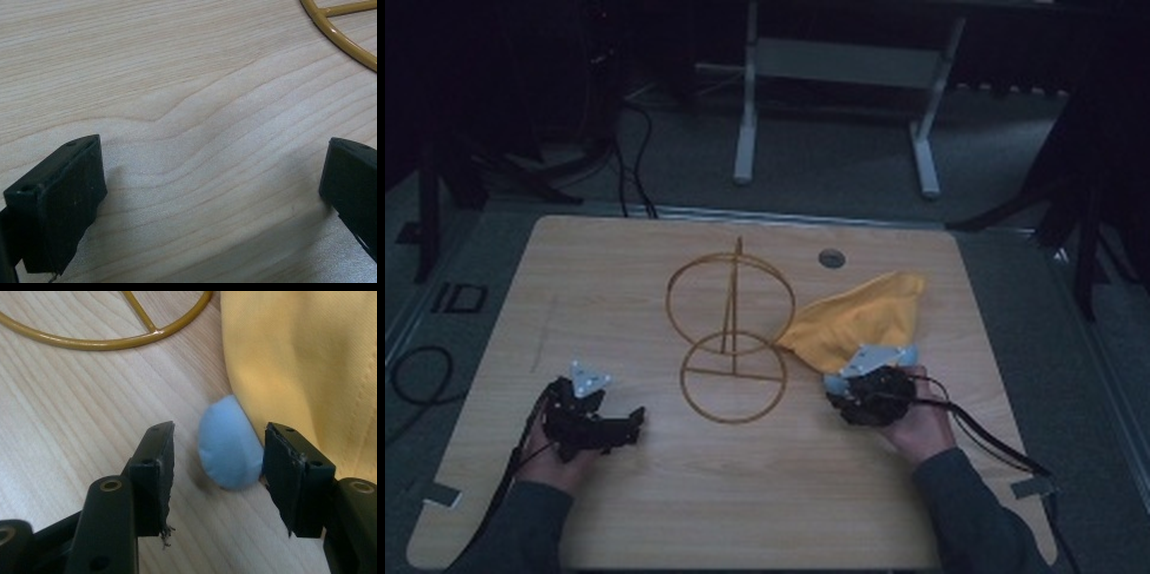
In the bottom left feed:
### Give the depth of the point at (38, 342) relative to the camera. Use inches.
5.6 inches, roughly.

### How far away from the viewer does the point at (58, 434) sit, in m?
Roughly 0.125 metres.

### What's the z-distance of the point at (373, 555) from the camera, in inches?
Roughly 1.9 inches from the viewpoint.

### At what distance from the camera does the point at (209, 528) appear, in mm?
Approximately 121 millimetres.

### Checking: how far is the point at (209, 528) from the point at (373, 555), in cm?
It comes to 8.0 centimetres.

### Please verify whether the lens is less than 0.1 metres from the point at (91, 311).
No.

